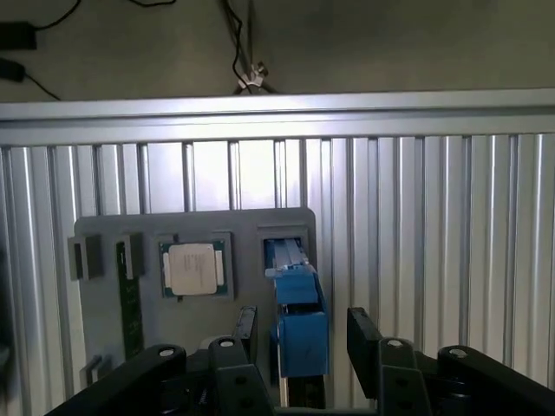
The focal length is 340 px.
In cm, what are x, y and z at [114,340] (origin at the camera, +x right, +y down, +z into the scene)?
(-14.1, 11.2, 29.5)

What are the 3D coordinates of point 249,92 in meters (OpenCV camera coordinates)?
(-0.059, -0.256, 0.730)

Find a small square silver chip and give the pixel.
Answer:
[195,268]

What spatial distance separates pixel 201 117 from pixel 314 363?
0.732 ft

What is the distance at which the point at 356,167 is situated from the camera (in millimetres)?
292

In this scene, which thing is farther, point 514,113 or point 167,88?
point 167,88

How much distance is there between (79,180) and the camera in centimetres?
29.4

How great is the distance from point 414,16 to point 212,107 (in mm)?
1088

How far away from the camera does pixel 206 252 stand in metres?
0.274

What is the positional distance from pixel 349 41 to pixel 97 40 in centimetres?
81.9

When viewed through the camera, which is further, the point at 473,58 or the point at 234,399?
the point at 473,58

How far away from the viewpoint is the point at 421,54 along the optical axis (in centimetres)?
109.4

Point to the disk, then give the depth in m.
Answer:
(299, 325), 0.136 m

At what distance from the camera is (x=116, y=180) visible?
0.293 meters

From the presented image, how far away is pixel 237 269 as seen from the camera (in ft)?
0.949

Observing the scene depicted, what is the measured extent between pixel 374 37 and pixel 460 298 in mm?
1029

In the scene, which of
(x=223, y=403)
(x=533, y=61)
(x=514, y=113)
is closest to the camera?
(x=223, y=403)

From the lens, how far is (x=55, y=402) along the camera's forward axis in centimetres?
30.6

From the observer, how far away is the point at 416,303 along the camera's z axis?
11.71 inches
